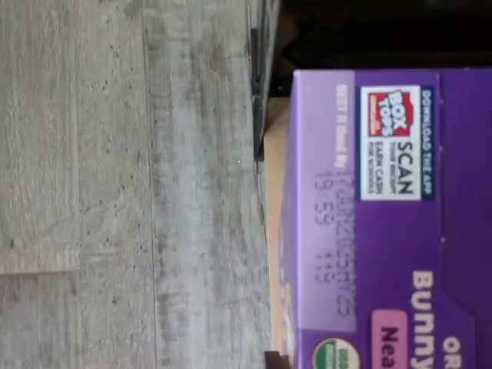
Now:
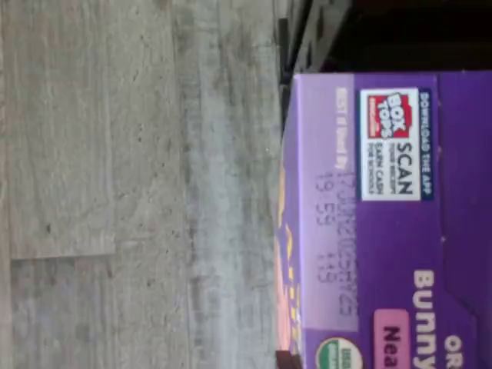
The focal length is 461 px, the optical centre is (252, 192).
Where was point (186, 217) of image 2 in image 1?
[155, 231]
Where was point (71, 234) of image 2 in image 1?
[35, 248]
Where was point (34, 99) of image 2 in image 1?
[0, 110]
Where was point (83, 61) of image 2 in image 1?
[51, 70]
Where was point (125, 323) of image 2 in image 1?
[90, 342]
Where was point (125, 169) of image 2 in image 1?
[92, 181]
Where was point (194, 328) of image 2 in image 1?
[162, 348]
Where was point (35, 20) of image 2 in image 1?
[3, 29]
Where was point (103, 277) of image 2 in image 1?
[67, 293]
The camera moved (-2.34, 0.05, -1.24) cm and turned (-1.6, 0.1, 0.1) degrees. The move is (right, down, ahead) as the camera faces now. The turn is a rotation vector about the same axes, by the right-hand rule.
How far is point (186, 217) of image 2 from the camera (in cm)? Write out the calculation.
Same point in image 1: (155, 231)
Lens distortion: small
With the camera's turn undone = (155, 231) rotated by (1.6, -0.1, -0.1) degrees = (154, 218)
Disparity in x = 154 - 186 = -32 px
Pixels from centre = 154 - 252 = -98 px
Depth = (focal length × move right - pixels from centre × move ahead) / disparity = (461 × (-2.34) - (-98) × (-1.24)) / (-32) = (-1078.74 - 121.52) / (-32) = -1200.26 / (-32) = 37.5 cm
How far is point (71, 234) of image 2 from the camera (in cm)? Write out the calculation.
Same point in image 1: (35, 248)
Lens distortion: small
With the camera's turn undone = (35, 248) rotated by (1.6, -0.1, -0.1) degrees = (35, 235)
Disparity in x = 35 - 71 = -36 px
Pixels from centre = 35 - 252 = -217 px
Depth = (focal length × move right - pixels from centre × move ahead) / disparity = (461 × (-2.34) - (-217) × (-1.24)) / (-36) = (-1078.74 - 269.08) / (-36) = -1347.82 / (-36) = 37.4 cm
